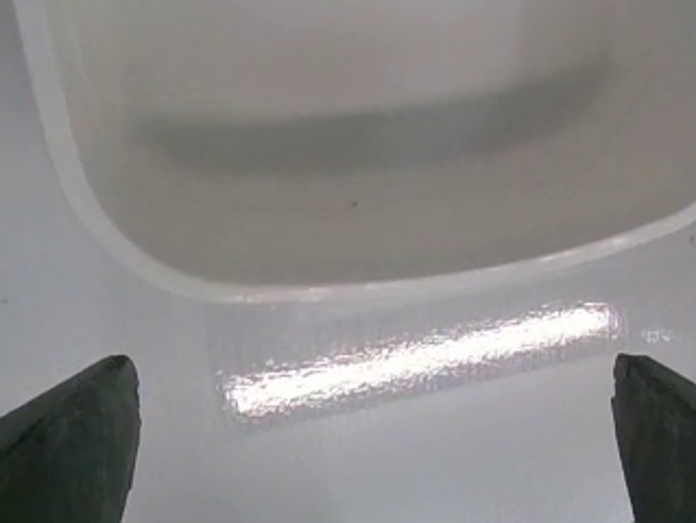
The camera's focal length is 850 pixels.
Find the distance between the spot at pixel <214, 147> and the camera. -> The depth is 34.2 centimetres.
Find the distance between the spot at pixel <260, 358> and the camera. -> The depth is 37.5 centimetres.
Find the distance between the spot at pixel <614, 29> and the camera. -> The depth is 38.3 centimetres.
Find the distance between the spot at pixel <334, 96> and the camera. -> The depth is 35.2 centimetres.
Find the distance between the spot at pixel <546, 258> and the camera. -> The depth is 31.7 centimetres.
Find the distance between the spot at pixel <376, 282> and the camera. -> The depth is 29.5 centimetres.
Find the depth of the spot at pixel <201, 57>. -> It's about 33.1 centimetres away.
